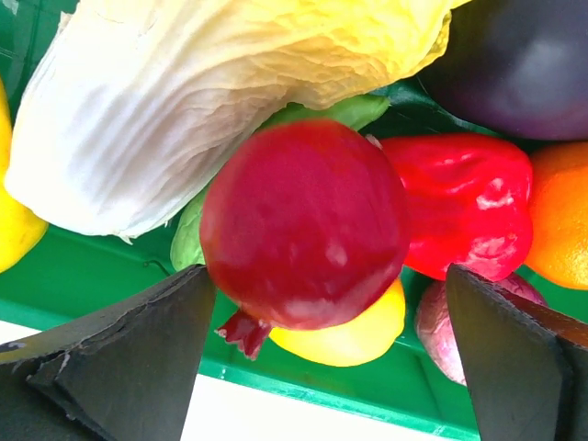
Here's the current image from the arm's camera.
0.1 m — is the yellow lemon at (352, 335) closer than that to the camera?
nope
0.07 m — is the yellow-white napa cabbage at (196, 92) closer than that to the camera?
nope
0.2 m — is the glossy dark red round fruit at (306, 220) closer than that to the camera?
yep
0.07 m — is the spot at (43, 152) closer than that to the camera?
nope
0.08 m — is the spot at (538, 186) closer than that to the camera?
nope
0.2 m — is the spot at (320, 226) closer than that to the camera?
yep
